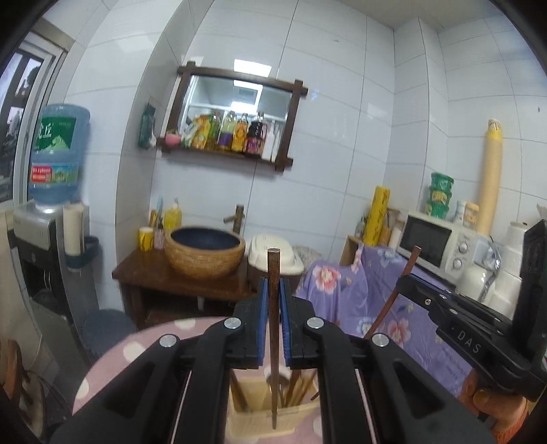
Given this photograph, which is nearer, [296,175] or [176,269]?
[176,269]

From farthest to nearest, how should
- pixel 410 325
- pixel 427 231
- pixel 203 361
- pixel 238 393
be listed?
pixel 427 231, pixel 410 325, pixel 238 393, pixel 203 361

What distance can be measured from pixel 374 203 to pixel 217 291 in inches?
38.80

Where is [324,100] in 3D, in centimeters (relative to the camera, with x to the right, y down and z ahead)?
(31.9, -81.0, 110.7)

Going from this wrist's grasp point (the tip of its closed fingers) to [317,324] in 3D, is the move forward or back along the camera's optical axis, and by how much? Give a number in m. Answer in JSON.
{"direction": "back", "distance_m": 0.054}

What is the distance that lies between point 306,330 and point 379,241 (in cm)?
126.7

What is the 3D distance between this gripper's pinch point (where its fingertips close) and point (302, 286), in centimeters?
81.9

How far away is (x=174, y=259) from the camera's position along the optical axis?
791 millimetres

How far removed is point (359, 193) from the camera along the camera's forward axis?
51.76 inches

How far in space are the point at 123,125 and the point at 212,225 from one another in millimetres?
744

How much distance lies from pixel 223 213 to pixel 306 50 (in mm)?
1209

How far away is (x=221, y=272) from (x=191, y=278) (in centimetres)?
13.1

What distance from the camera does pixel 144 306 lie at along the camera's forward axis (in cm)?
78.5

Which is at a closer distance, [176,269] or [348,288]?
[176,269]

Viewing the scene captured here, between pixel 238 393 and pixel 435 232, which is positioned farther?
pixel 435 232

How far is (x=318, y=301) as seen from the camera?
0.844 meters

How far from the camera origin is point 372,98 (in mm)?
1149

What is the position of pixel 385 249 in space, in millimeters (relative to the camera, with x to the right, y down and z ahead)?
(615, 110, 1036)

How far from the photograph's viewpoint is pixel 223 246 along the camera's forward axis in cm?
104.1

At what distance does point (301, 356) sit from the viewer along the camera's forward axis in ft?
0.211

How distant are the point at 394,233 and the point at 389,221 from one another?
0.103 meters

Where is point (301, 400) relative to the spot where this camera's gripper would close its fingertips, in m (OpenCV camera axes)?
(0.049, 0.270, 0.149)

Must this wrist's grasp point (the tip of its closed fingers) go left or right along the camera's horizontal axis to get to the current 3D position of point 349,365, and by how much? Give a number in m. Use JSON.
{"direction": "right", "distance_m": 0.025}

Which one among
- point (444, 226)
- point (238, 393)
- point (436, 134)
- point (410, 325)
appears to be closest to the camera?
point (238, 393)

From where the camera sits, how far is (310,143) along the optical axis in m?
1.169

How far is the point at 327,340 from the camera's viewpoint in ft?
0.221

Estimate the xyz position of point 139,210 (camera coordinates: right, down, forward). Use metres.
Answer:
(-0.705, -0.101, 0.939)
